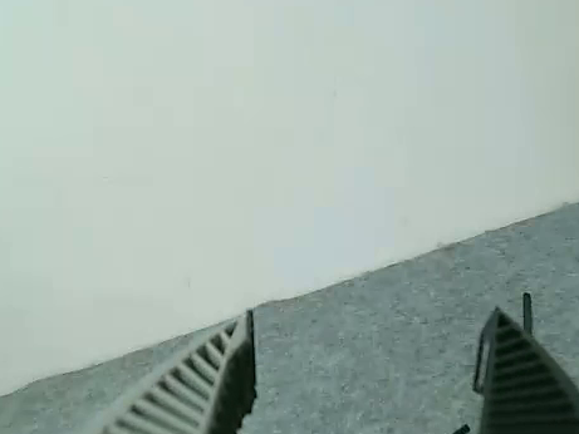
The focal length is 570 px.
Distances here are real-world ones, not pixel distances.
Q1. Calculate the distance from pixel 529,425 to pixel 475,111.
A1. 0.463 m

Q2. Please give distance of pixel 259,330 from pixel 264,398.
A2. 0.100 m

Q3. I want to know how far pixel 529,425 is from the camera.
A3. 0.084 m

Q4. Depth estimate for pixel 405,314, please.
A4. 0.490 m

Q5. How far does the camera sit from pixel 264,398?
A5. 0.460 m

